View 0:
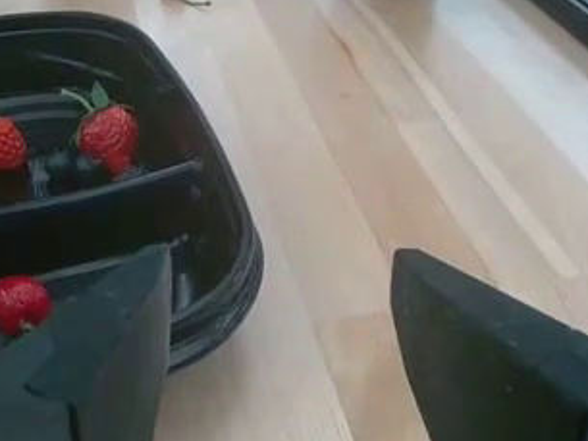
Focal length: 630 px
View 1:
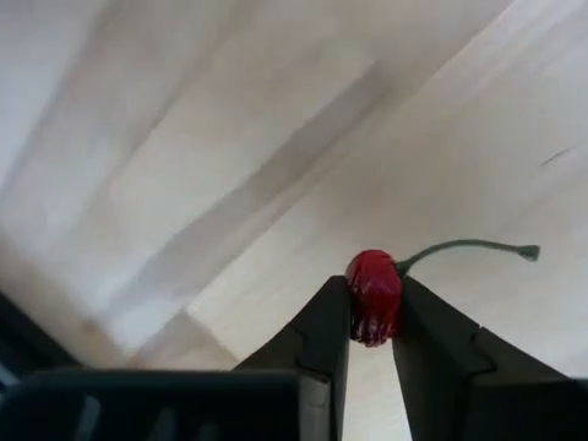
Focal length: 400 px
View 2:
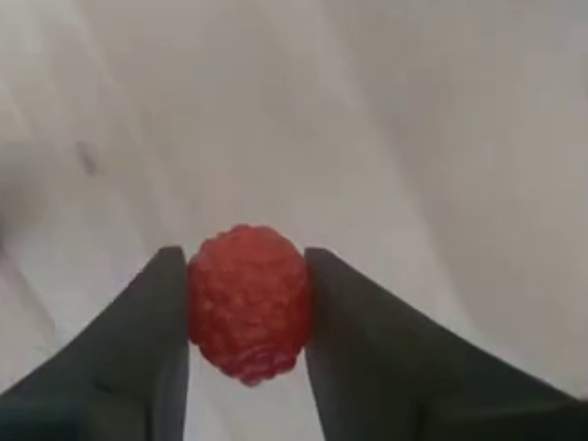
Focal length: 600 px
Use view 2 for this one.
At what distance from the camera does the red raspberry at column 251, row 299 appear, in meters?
about 0.091 meters
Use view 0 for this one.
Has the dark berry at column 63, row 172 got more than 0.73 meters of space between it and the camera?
no
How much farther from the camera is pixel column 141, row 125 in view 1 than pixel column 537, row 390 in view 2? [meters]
0.037 meters
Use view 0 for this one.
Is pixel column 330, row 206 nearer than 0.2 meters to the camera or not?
no
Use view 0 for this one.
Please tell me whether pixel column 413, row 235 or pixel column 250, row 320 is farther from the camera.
pixel column 413, row 235
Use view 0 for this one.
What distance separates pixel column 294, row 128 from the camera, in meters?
about 0.381 meters
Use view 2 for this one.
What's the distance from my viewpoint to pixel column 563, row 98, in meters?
about 0.148 meters
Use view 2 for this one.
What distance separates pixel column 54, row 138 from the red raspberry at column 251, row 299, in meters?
about 0.073 meters
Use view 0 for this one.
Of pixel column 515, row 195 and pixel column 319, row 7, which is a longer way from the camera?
pixel column 319, row 7
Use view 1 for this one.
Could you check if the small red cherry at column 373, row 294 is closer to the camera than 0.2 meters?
yes
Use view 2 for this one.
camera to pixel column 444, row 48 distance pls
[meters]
about 0.140 meters
